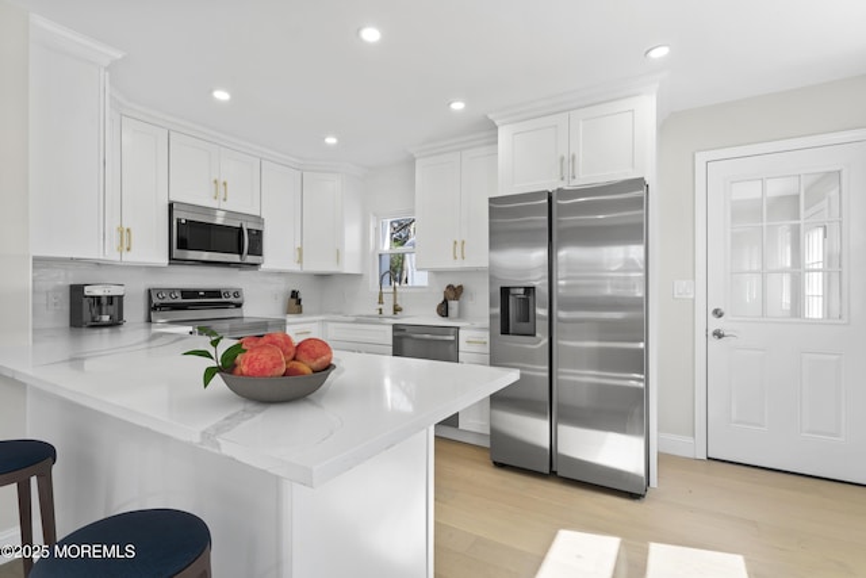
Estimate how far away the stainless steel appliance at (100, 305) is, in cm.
274.8
